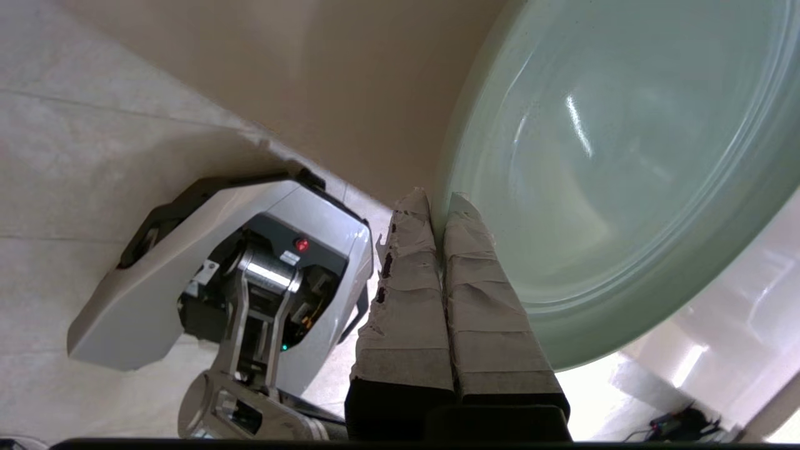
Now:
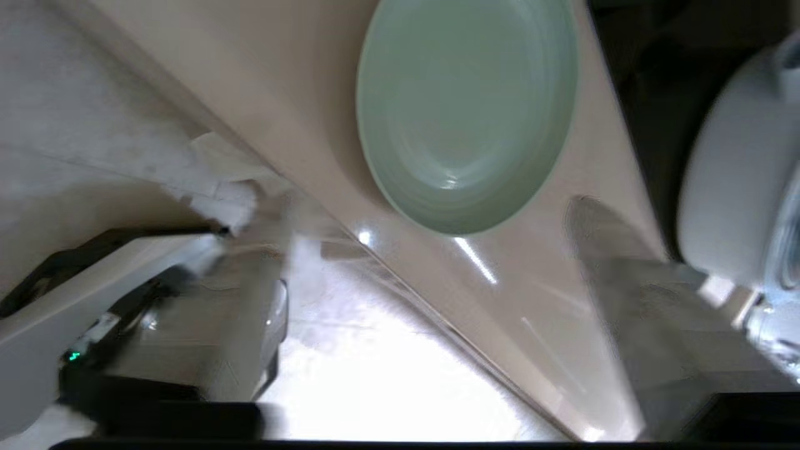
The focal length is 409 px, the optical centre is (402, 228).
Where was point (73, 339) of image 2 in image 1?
[185, 283]
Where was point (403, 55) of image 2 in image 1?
out of view
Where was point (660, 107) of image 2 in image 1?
out of view
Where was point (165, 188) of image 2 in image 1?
[243, 133]
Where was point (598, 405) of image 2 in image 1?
[728, 368]
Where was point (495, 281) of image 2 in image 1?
hidden
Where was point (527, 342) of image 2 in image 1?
hidden
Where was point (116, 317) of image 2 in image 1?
[216, 264]
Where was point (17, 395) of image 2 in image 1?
[152, 330]
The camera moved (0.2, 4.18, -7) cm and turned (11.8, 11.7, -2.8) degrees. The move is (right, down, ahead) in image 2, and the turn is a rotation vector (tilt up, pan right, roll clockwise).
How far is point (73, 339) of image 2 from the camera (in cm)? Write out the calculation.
Same point in image 1: (185, 283)
Lens distortion: small
Without the rotation = (185, 283) rotated by (-11.8, -11.7, 2.8) degrees = (41, 373)
Shift in y = 373 − 339 = 34 px
Pixels from centre = 373 − 228 = 145 px
Depth = (focal length × move down − pixels from centre × move ahead) ÷ shift = (409 × 4.18 − 145 × (-7)) ÷ 34 = (1709.62 − (-1015)) ÷ 34 = 2724.62 ÷ 34 = 80.1 cm
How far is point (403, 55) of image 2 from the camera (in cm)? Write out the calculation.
Same point in image 1: out of view, so can't triangulate
Depth by eye ≈ 25.8 cm
